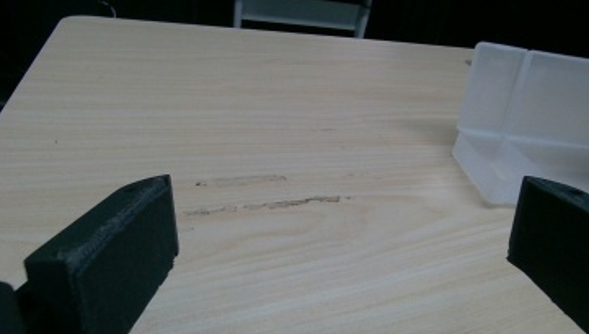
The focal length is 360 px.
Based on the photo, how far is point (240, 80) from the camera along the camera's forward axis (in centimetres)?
35.1

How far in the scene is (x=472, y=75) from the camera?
0.871 ft

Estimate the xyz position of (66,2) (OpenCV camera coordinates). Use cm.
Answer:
(-72.1, -52.2, 114.5)

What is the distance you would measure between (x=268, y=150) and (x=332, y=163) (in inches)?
1.87

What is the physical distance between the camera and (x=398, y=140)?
0.300 meters

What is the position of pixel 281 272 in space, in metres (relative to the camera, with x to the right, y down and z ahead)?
(-0.006, 0.053, 0.178)

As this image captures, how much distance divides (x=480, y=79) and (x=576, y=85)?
0.082m

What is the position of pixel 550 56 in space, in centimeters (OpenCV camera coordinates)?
(19.5, -8.5, 25.8)

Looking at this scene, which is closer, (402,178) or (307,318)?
(307,318)

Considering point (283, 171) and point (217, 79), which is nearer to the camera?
point (283, 171)

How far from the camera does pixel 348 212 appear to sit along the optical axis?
22.0 centimetres

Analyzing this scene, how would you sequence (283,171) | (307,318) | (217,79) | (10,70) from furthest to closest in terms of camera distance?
(10,70) > (217,79) > (283,171) > (307,318)

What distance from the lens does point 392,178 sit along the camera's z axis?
25.5cm

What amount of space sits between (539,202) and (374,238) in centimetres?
12.6

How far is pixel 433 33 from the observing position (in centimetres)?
161.7

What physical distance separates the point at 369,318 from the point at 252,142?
5.99 inches

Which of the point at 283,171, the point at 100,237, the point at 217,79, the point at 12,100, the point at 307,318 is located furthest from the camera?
the point at 217,79

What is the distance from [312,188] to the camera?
9.22 inches

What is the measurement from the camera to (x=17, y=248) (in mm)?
171

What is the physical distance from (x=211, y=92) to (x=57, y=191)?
15.5 cm

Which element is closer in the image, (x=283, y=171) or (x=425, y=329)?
(x=425, y=329)

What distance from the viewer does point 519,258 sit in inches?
3.61

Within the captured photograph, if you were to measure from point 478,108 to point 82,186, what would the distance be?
0.283m
